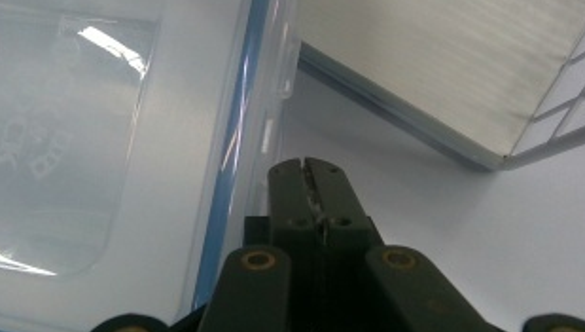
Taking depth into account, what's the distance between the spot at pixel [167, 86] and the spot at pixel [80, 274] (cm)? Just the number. 4.7
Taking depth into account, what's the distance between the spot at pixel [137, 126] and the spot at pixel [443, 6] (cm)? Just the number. 12.1
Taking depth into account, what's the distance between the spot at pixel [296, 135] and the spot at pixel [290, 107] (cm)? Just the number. 1.2
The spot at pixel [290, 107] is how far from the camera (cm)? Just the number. 16.5
